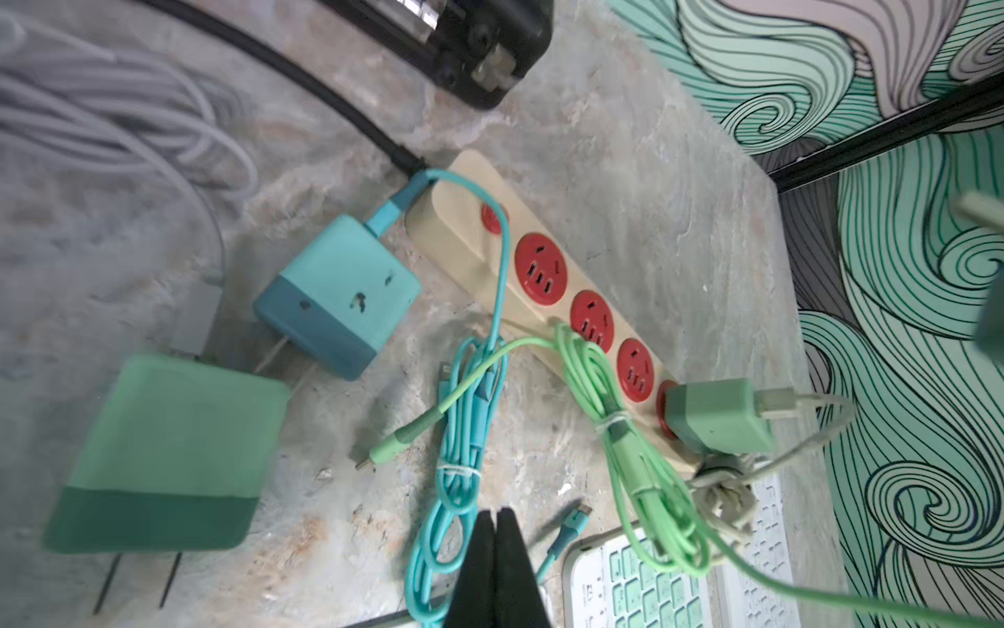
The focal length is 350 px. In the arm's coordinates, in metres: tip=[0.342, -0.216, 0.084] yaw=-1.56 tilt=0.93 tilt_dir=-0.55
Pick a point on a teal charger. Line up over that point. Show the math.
Teal charger: at (336, 287)
Going straight down, the gripper lands at: (396, 486)
Offset right in the image ~ -0.038 m
Offset up in the image ~ 0.069 m
Image right, in the arm's axes = (cos(yaw), sin(yaw)) = (cos(-1.56), sin(-1.56)) = (0.011, -1.000)
Image up, in the arm's axes = (-sin(yaw), cos(yaw)) = (1.000, 0.011)
Move = offset right * image right + offset up * image up = -0.038 * (0.011, -1.000) + 0.069 * (1.000, 0.011) = (0.069, 0.039) m
Goal = tip + move = (0.342, -0.216) + (0.069, 0.039) = (0.411, -0.177) m
Distance to move = sqrt(0.069**2 + 0.039**2) = 0.079 m
Lined up already (within 0.02 m)? 0.079 >= 0.02, so no
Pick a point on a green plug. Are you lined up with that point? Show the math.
Green plug: at (374, 453)
Going straight down, the gripper lands at: (396, 486)
Offset right in the image ~ -0.013 m
Offset up in the image ~ 0.014 m
Image right, in the arm's axes = (cos(yaw), sin(yaw)) = (cos(-1.56), sin(-1.56)) = (0.011, -1.000)
Image up, in the arm's axes = (-sin(yaw), cos(yaw)) = (1.000, 0.011)
Move = offset right * image right + offset up * image up = -0.013 * (0.011, -1.000) + 0.014 * (1.000, 0.011) = (0.014, 0.013) m
Goal = tip + move = (0.342, -0.216) + (0.014, 0.013) = (0.356, -0.203) m
Distance to move = sqrt(0.014**2 + 0.013**2) = 0.019 m
Lined up (within 0.02 m)? 0.019 < 0.02, so yes
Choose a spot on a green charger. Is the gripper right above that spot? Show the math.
Green charger: at (163, 450)
Going straight down, the gripper lands at: (396, 486)
Offset right in the image ~ -0.076 m
Offset up in the image ~ 0.018 m
Image right, in the arm's axes = (cos(yaw), sin(yaw)) = (cos(-1.56), sin(-1.56)) = (0.011, -1.000)
Image up, in the arm's axes = (-sin(yaw), cos(yaw)) = (1.000, 0.011)
Move = offset right * image right + offset up * image up = -0.076 * (0.011, -1.000) + 0.018 * (1.000, 0.011) = (0.017, 0.076) m
Goal = tip + move = (0.342, -0.216) + (0.017, 0.076) = (0.359, -0.140) m
Distance to move = sqrt(0.017**2 + 0.076**2) = 0.078 m
Lined up (within 0.02 m)? 0.078 >= 0.02, so no
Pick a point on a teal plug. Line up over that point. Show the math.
Teal plug: at (577, 516)
Going straight down, the gripper lands at: (396, 486)
Offset right in the image ~ 0.107 m
Offset up in the image ~ -0.023 m
Image right, in the arm's axes = (cos(yaw), sin(yaw)) = (cos(-1.56), sin(-1.56)) = (0.011, -1.000)
Image up, in the arm's axes = (-sin(yaw), cos(yaw)) = (1.000, 0.011)
Move = offset right * image right + offset up * image up = 0.107 * (0.011, -1.000) + (-0.023) * (1.000, 0.011) = (-0.022, -0.107) m
Goal = tip + move = (0.342, -0.216) + (-0.022, -0.107) = (0.320, -0.323) m
Distance to move = sqrt((-0.022)**2 + (-0.107)**2) = 0.109 m
Lined up already (within 0.02 m)? 0.109 >= 0.02, so no
